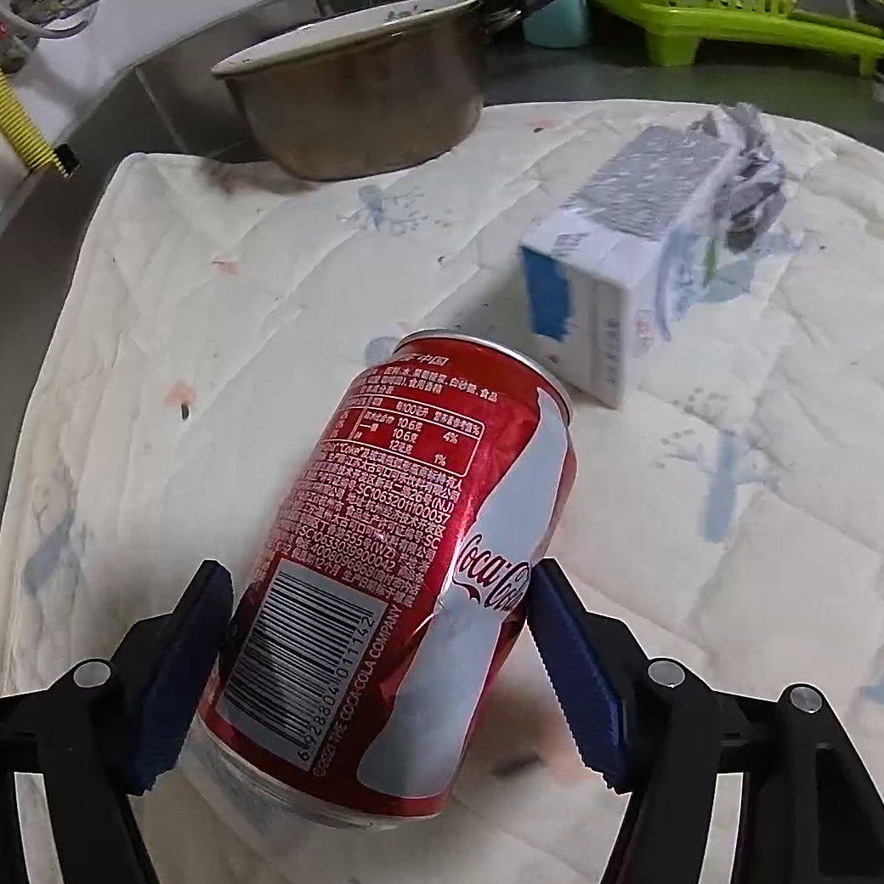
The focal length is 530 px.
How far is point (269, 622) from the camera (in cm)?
9.7
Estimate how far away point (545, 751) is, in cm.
13.1
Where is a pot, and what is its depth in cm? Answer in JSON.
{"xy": [382, 88], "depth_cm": 25.2}
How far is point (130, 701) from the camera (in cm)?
6.7
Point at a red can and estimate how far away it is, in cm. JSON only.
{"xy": [376, 621], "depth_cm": 9.2}
